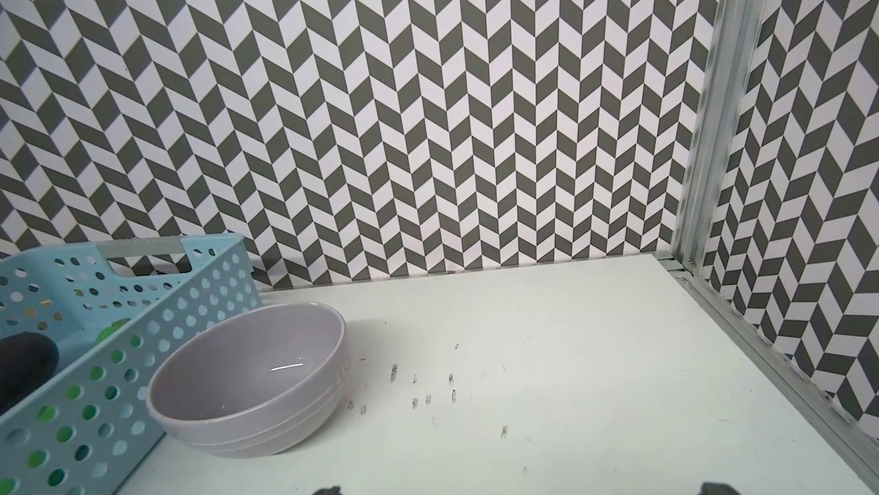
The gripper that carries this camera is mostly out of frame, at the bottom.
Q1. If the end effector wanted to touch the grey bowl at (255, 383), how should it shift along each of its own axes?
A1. left 19.4 cm, down 11.9 cm, forward 17.3 cm

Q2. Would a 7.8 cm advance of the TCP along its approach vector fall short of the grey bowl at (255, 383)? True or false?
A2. true

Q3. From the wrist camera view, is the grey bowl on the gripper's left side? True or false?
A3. true

